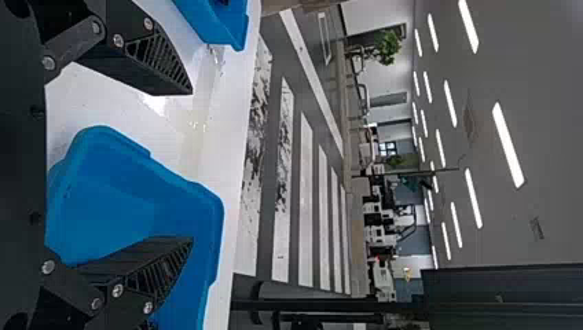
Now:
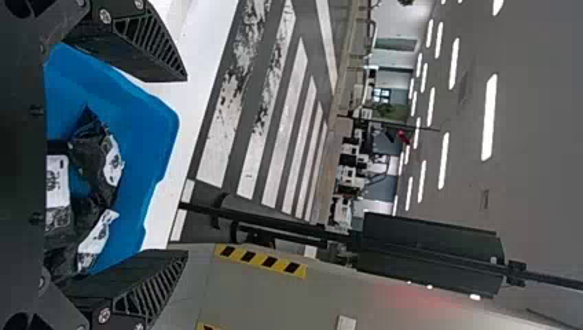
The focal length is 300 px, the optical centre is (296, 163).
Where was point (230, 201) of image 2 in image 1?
[266, 289]
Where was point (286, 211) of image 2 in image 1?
[325, 287]
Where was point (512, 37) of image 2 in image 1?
[499, 67]
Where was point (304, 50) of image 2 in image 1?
[307, 122]
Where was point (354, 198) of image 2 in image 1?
[389, 258]
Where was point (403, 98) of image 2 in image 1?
[409, 146]
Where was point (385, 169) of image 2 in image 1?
[413, 220]
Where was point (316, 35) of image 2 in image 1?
[315, 107]
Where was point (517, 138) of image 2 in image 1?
[546, 156]
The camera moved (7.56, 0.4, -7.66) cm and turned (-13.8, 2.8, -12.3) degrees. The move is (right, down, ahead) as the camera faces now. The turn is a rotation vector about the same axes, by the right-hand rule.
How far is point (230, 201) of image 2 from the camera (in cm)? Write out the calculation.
Match in image 1: (266, 289)
Lens distortion: small
Without the rotation = (266, 289) rotated by (13.8, -2.8, 12.3) degrees = (236, 202)
Parallax in x = 236 − 230 = 6 px, too small to triangulate
Depth by eye ≈ 267.0 cm
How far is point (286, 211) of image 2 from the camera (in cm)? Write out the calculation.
Match in image 1: (325, 287)
Lens distortion: small
Without the rotation = (325, 287) rotated by (13.8, -2.8, 12.3) degrees = (291, 211)
Parallax in x = 291 − 286 = 5 px, too small to triangulate
Depth by eye ≈ 471.0 cm
